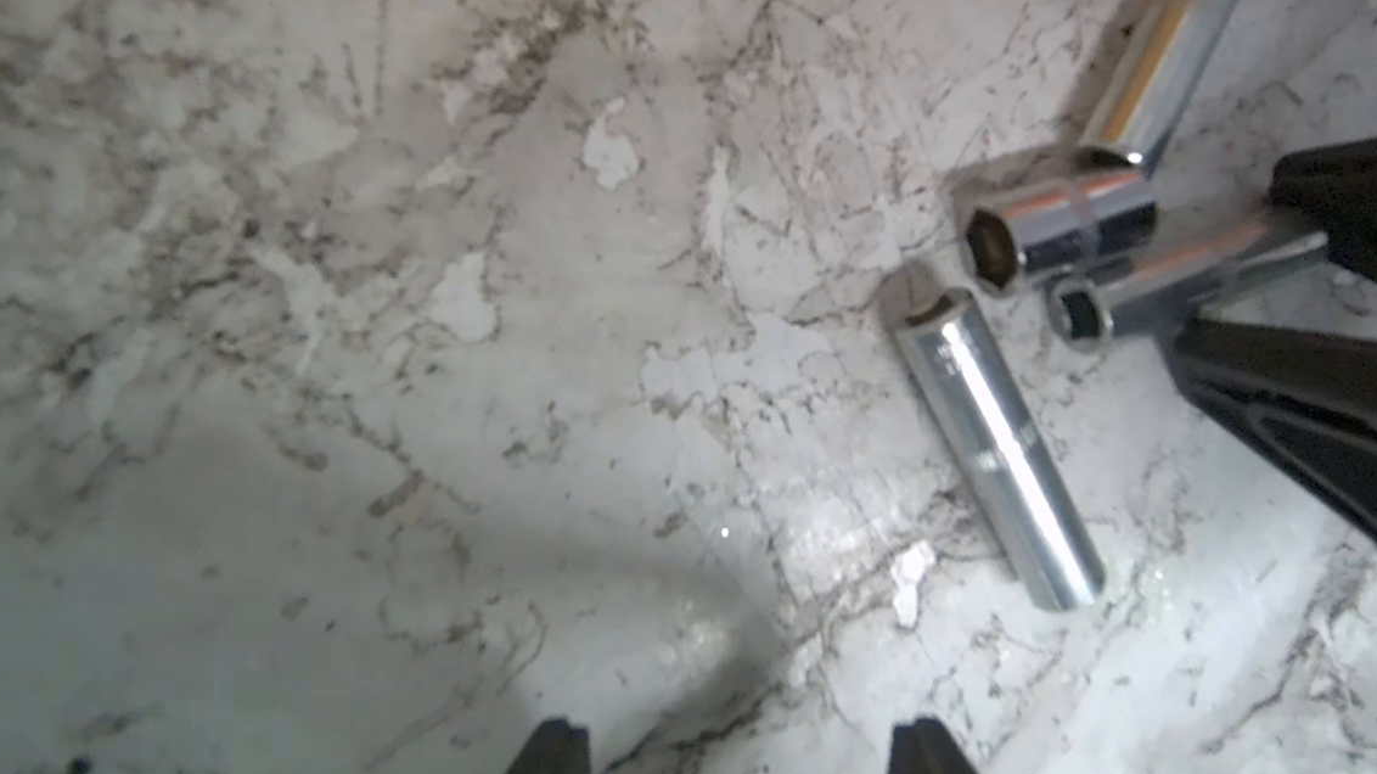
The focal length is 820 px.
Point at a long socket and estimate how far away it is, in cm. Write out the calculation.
Location: (948, 345)
Opposite edges: (928, 307), (1080, 605)
Size in pixels = √((1080 − 928)² + (605 − 307)²) = 335 px
Actual size ≈ 4.7 cm
Distance from the camera = focal length × actual size ÷ size in pixels = 820 × 4.7 ÷ 335 = 11.5 cm
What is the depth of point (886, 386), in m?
0.114
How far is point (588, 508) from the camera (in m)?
0.101
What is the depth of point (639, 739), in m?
0.104
